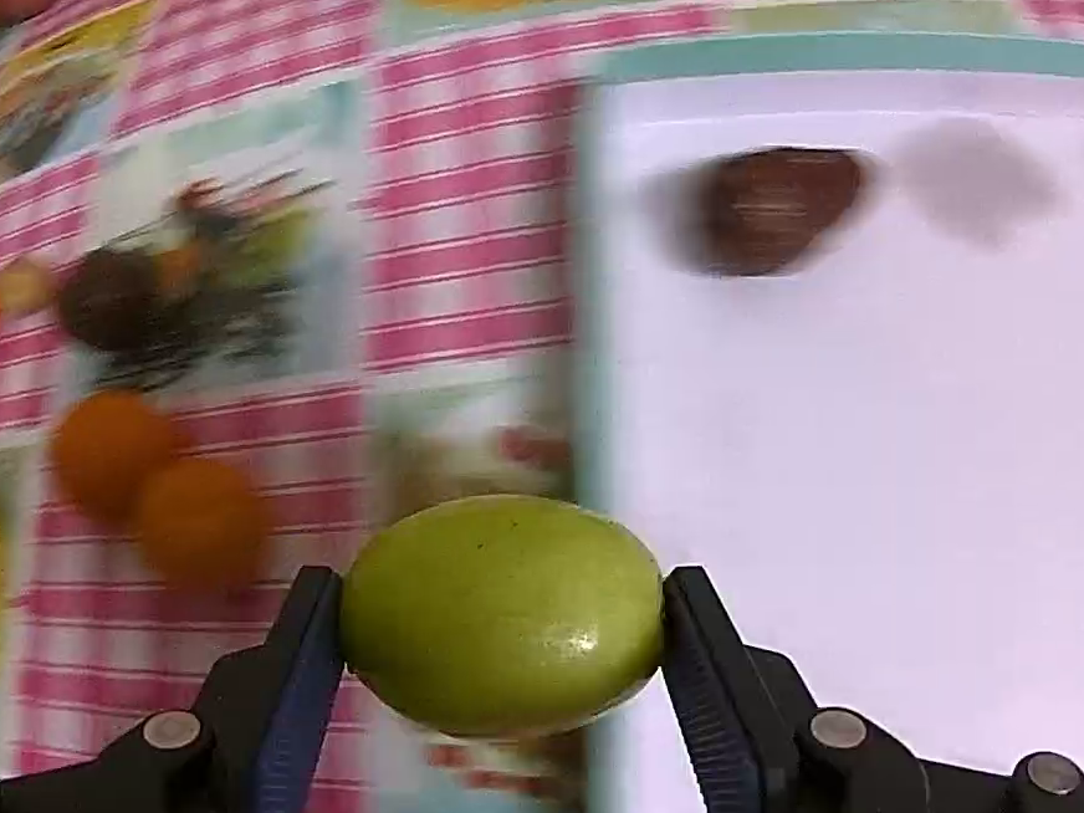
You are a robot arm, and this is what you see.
Input: Find the true width of the green fruit at (x=495, y=614). Roughly is fine. Write numbers in words.
Output: five centimetres
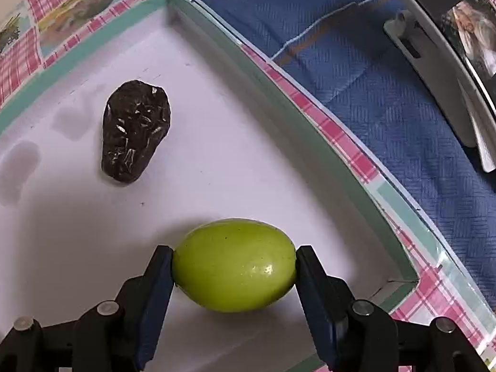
Input: Find the true width of the green oval fruit at (x=231, y=264). Roughly is fine. Write numbers in words.
Output: five centimetres
